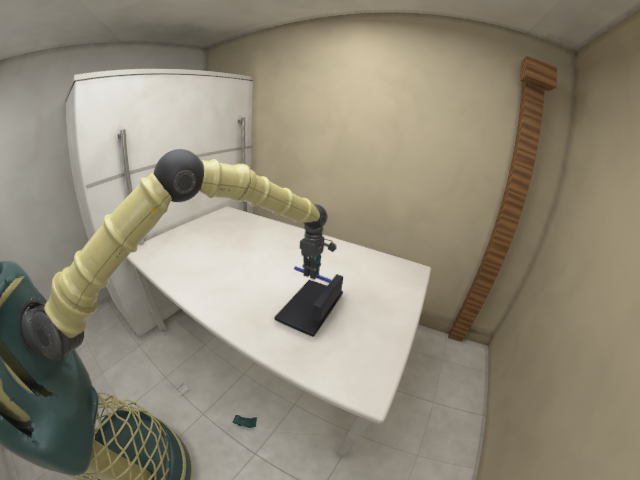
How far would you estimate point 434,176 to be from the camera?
1473 millimetres

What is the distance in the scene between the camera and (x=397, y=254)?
1.826 metres

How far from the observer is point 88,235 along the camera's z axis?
52.46 inches

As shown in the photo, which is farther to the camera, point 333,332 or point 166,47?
point 166,47

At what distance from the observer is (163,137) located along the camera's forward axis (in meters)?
1.321

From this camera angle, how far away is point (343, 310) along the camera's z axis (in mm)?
1013

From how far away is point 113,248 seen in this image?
0.371 m

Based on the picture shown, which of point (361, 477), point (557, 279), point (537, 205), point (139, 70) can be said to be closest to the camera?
point (361, 477)

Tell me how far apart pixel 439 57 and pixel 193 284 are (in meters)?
1.940

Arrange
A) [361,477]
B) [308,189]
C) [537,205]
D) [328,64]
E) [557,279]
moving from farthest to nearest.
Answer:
[308,189], [328,64], [537,205], [557,279], [361,477]

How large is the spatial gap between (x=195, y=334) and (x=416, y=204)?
1907 mm

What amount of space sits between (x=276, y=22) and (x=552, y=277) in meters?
2.651

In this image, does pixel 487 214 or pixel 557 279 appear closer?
pixel 557 279

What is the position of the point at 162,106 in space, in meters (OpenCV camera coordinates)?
(-1.038, -0.880, 1.221)

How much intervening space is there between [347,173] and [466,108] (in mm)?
974

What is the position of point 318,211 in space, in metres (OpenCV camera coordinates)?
(-0.005, -0.093, 0.799)

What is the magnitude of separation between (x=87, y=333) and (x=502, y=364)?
3.296m

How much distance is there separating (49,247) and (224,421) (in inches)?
76.59

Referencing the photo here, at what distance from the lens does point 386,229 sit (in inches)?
70.65

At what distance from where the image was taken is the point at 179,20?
3.586ft

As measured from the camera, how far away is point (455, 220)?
1507 mm

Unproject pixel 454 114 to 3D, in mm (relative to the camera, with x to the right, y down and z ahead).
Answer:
(845, -788, 1246)

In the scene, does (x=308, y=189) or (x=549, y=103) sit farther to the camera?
(x=308, y=189)
